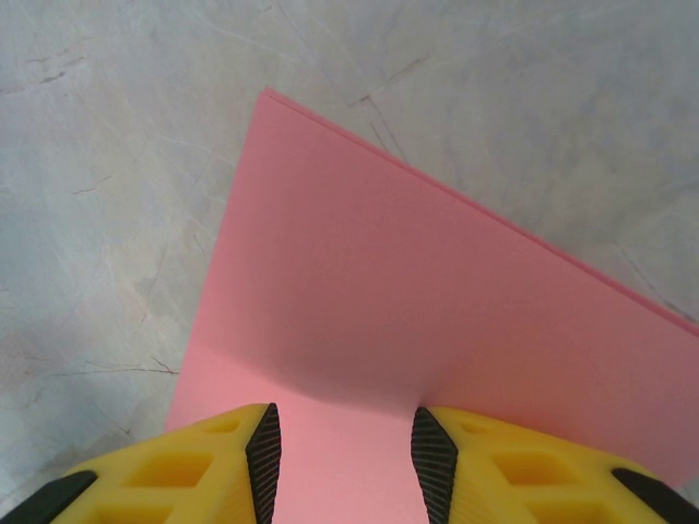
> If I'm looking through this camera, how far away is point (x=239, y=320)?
around 10.2 cm
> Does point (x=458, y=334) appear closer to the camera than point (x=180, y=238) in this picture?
yes
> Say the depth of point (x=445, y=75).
around 6.7 cm
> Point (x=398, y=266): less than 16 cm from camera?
yes
